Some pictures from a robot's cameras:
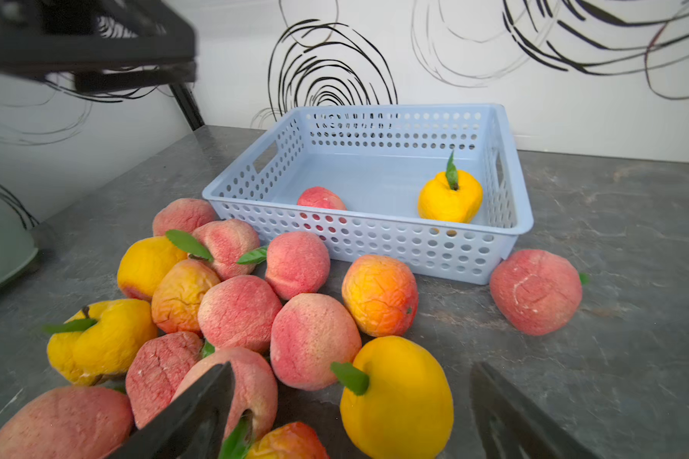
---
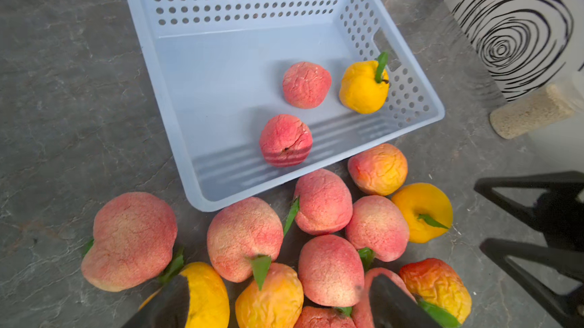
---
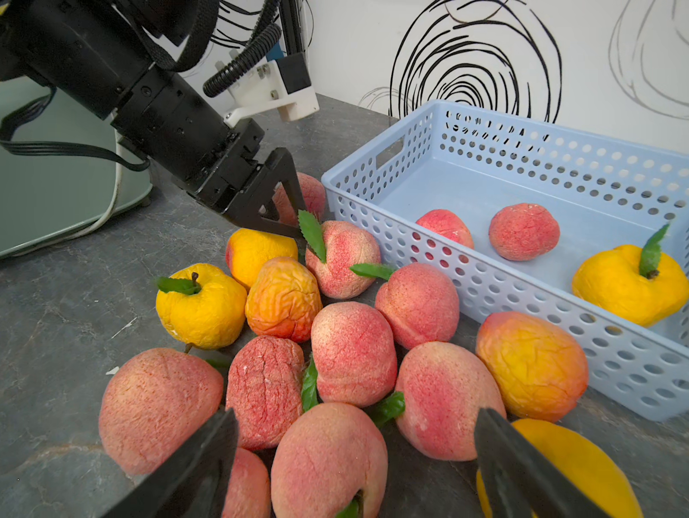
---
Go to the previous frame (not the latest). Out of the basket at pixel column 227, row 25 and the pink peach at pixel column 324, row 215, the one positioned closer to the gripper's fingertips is the pink peach.
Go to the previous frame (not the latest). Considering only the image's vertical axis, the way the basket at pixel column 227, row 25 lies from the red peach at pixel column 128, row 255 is up.
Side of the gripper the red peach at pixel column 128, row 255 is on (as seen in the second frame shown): left
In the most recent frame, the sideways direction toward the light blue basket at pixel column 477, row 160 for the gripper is right.
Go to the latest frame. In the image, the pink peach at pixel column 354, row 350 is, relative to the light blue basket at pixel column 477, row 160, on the left.
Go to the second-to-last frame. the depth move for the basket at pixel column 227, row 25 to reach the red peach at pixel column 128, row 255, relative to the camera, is closer
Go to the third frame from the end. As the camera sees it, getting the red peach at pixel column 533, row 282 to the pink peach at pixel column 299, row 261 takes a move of 0.19 m to the left, 0.01 m up and 0.03 m forward.
